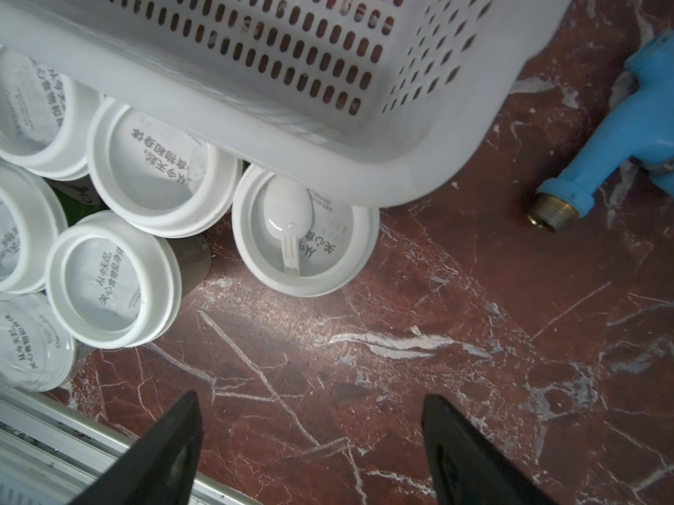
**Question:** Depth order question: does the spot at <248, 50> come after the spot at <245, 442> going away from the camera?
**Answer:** no

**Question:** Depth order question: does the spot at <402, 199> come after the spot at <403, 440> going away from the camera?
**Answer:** no

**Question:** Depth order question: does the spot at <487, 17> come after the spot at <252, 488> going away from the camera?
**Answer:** no

